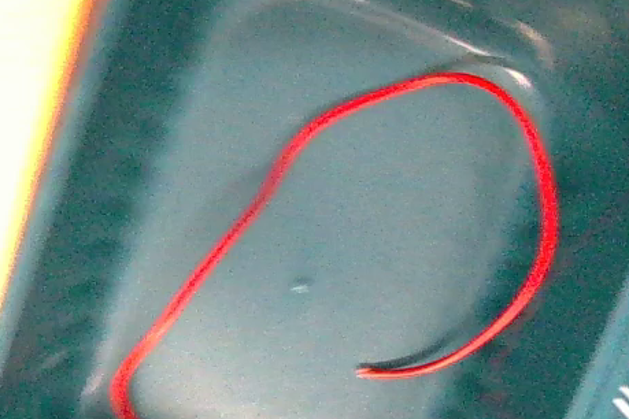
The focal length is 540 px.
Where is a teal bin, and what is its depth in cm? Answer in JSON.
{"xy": [393, 244], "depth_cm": 20.8}
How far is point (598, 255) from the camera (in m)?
0.16
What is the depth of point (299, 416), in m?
0.22
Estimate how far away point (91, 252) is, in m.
0.18
